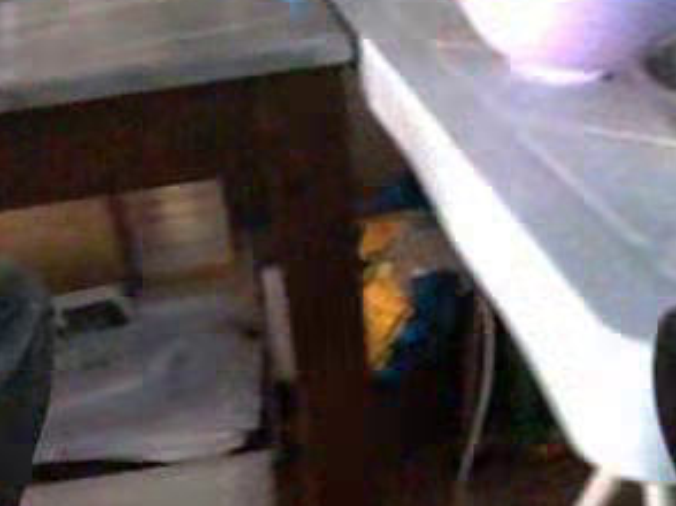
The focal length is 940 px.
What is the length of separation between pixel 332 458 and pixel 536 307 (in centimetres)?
51.5

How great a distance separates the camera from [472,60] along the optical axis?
0.527 metres

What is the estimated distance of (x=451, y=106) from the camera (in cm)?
45.7

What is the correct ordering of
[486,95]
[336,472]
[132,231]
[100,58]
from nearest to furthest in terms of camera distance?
1. [486,95]
2. [100,58]
3. [336,472]
4. [132,231]

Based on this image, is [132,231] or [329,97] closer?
[329,97]

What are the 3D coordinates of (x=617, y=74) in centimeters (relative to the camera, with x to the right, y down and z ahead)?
(13.7, -8.8, 46.4)

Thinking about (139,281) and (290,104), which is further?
(139,281)

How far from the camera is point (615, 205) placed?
12.95 inches

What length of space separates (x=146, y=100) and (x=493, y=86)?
0.245 meters

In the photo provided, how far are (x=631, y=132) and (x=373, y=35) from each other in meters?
0.258

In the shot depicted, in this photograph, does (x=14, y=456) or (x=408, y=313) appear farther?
(x=408, y=313)

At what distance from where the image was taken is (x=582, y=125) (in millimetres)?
407

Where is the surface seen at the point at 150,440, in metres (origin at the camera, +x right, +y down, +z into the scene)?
(-0.197, 0.197, 0.978)

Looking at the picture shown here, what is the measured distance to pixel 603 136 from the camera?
0.393 metres

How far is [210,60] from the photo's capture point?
0.601 metres

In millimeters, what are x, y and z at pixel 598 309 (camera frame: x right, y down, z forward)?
(74, 16, 268)

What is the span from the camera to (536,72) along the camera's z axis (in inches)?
18.93

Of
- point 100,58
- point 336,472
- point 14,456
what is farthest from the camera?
point 336,472

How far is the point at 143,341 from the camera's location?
1.114 metres

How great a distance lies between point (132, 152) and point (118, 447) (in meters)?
0.448

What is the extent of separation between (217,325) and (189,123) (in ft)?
1.780

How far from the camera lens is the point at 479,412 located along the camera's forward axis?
1092mm

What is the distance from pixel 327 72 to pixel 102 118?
0.153 m
